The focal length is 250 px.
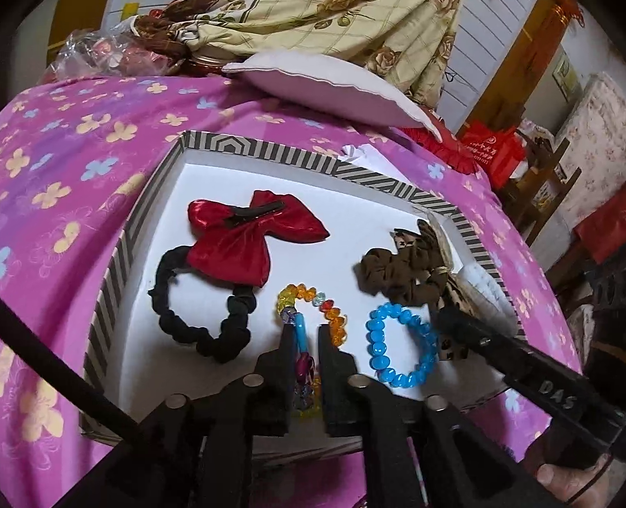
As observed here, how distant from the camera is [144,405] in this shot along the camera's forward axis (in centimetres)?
8.4

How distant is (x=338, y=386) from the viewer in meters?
0.075

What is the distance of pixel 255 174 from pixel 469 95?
4.316 feet

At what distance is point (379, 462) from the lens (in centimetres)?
4.3

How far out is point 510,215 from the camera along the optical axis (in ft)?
3.057

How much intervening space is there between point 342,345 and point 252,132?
27.8 cm

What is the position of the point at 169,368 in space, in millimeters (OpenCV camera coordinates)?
(-72, 57, 102)

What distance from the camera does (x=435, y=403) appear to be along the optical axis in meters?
0.061

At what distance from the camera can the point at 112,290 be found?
0.089 m

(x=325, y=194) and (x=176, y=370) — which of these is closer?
(x=176, y=370)

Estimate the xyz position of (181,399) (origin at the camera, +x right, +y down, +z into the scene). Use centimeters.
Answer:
(-4.2, 4.6, 6.2)

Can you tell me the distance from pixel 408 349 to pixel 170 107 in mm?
409

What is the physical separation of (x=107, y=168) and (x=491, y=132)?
4.904ft

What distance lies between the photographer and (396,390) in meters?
0.139

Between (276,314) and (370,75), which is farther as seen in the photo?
(370,75)

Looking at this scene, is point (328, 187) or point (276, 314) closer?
point (276, 314)

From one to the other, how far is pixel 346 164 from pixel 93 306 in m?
0.237

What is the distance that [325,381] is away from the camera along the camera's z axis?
0.253ft

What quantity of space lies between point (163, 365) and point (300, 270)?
0.354 ft

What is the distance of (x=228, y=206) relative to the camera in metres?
0.160

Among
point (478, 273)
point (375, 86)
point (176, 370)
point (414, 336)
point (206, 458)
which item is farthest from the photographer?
point (375, 86)

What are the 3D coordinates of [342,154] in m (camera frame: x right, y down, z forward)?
(0.042, -0.141, 0.336)

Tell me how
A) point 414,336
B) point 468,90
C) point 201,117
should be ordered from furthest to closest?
point 468,90
point 201,117
point 414,336
